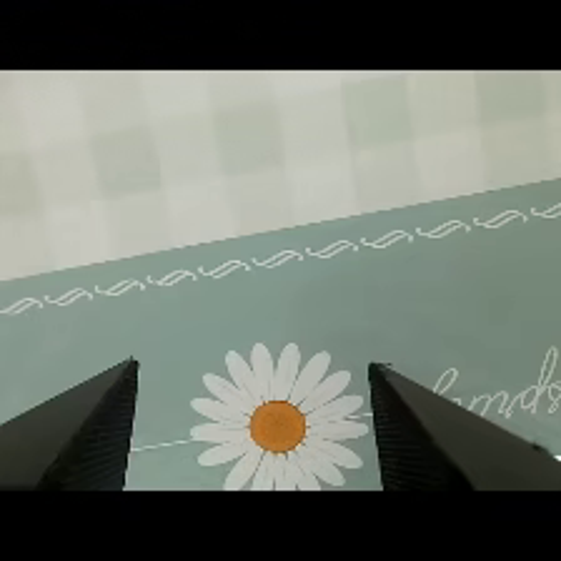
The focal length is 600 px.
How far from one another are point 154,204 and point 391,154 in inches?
5.99

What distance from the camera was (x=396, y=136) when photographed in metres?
0.370

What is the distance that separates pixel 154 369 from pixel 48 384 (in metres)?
0.074

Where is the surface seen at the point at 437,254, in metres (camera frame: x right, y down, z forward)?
(0.112, -0.023, 0.382)

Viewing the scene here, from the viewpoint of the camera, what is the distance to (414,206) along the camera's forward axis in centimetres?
37.8

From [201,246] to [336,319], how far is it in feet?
0.327

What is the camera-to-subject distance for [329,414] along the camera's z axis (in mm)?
407

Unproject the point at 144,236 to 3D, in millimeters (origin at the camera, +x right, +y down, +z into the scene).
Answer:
(-75, -35, 387)

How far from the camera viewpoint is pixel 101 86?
1.213 ft

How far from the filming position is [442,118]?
36.6 centimetres

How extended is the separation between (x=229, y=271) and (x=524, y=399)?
0.213 m

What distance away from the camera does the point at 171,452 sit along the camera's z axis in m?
0.418

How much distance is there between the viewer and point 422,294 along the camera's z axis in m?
0.388

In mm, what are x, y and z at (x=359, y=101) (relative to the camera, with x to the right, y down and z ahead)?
(60, -115, 366)

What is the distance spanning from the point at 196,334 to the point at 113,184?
11.1cm

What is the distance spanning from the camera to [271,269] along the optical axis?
38.9 centimetres

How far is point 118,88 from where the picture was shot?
14.55 inches

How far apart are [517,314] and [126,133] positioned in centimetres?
27.4
